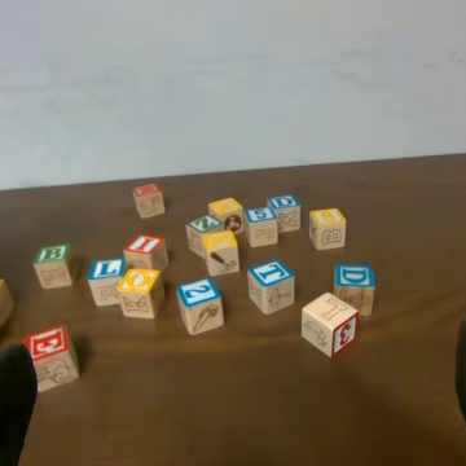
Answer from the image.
<question>Tell me how wide the blue-faced cube at 271,280 is. (in cm) Format: JSON</question>
<answer>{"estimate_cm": 4.3}</answer>
<question>need distance the yellow block at 139,280 to the blue-faced cube at 271,280
(in cm) Format: JSON</question>
<answer>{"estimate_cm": 11.0}</answer>
